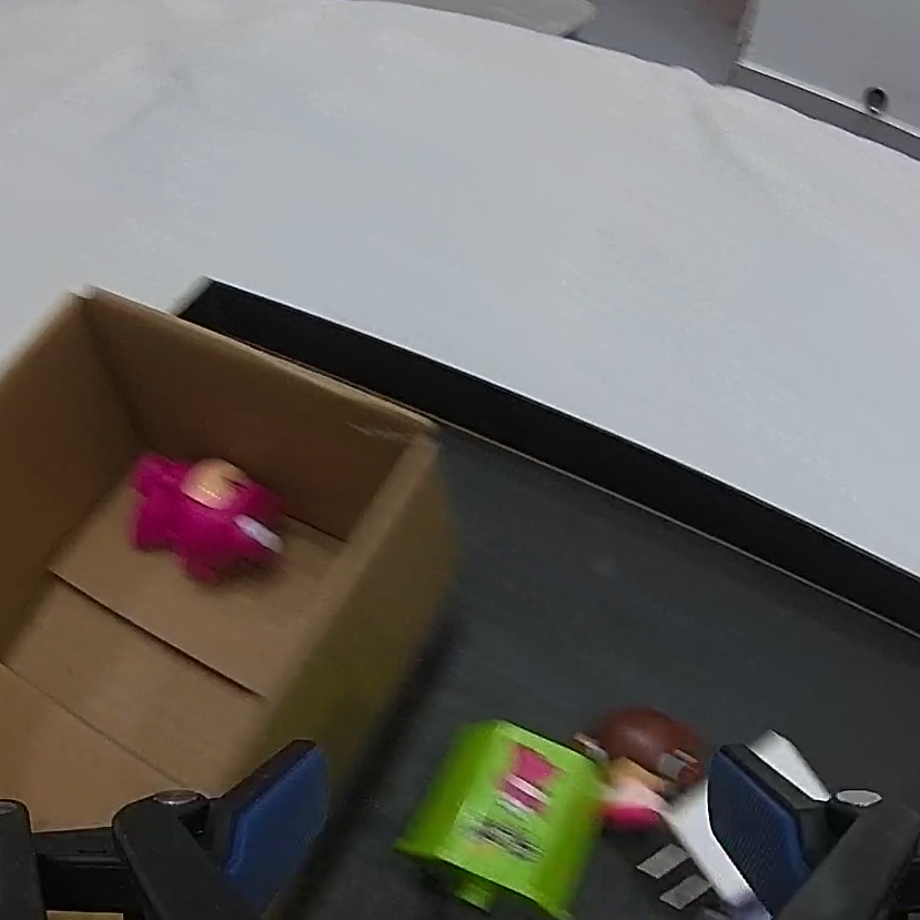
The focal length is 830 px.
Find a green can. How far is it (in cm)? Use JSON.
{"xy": [509, 824], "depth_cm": 24.4}
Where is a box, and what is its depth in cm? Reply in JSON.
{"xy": [371, 605], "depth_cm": 23.4}
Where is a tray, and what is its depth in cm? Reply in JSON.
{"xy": [768, 590], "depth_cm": 33.5}
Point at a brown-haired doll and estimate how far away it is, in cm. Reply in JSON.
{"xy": [647, 751], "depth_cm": 27.6}
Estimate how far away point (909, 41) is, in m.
1.136
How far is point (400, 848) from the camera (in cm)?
26.2
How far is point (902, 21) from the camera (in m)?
1.110
